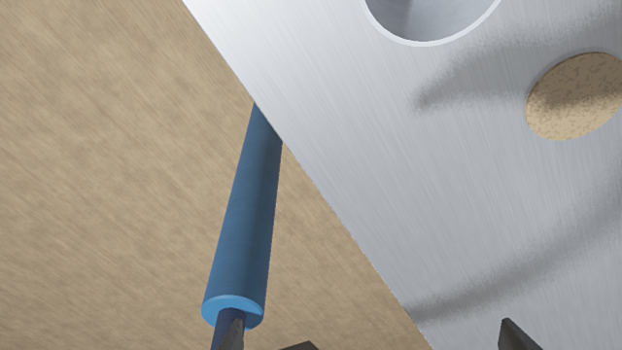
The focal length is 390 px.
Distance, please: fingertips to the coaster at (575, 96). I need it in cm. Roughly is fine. 33 cm.
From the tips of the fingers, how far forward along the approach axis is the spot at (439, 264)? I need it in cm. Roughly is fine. 32 cm.
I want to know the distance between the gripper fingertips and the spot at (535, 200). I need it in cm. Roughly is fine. 37 cm.
